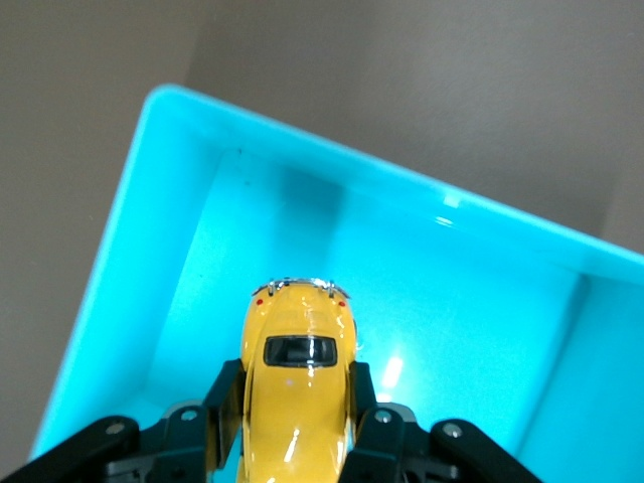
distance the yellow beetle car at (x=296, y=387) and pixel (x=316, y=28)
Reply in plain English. It's about 0.262 meters.
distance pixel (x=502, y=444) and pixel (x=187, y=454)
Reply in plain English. It's about 0.287 meters.
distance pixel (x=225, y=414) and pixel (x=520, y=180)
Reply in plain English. It's about 0.260 meters.
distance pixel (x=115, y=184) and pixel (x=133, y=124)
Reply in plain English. It's about 0.050 meters.
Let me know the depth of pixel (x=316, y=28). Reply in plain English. That's 0.290 meters.
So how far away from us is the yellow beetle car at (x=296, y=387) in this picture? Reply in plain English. Roughly 0.134 meters.
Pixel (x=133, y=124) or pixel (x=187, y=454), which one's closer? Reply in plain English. I'd say pixel (x=187, y=454).
